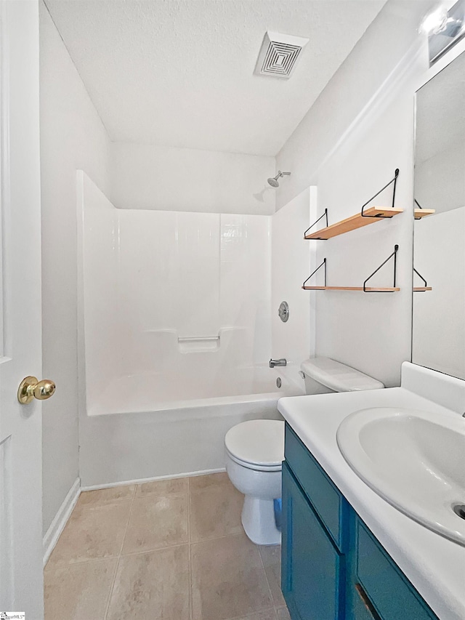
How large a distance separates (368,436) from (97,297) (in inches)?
73.6

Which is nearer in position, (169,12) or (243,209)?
(169,12)

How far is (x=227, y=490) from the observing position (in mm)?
1685

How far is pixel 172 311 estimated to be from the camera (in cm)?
255

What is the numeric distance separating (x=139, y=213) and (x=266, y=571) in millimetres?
2474

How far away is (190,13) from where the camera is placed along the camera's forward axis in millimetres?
1302

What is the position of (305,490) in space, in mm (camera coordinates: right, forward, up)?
(209, 811, -518)

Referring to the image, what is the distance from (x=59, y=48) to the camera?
4.67 feet

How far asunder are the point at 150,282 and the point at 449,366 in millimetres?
2162

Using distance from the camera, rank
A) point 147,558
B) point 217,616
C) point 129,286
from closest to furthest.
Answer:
point 217,616, point 147,558, point 129,286

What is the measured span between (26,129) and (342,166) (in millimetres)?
1473

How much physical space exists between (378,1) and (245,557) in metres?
2.55

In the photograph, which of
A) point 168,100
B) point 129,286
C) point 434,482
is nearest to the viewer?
point 434,482

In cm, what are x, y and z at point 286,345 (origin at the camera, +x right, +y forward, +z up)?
(44, 228, -29)

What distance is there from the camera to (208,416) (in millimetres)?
1795

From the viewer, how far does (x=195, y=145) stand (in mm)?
2500

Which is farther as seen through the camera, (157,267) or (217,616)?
(157,267)

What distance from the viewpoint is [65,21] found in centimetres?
136

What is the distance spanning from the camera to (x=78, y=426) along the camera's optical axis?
1.68m

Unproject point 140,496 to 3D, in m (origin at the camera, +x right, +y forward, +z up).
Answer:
(-0.53, 1.64, -1.08)

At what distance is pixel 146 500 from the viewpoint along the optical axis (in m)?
1.61

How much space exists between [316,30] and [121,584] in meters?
2.63

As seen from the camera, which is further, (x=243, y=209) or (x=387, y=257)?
(x=243, y=209)
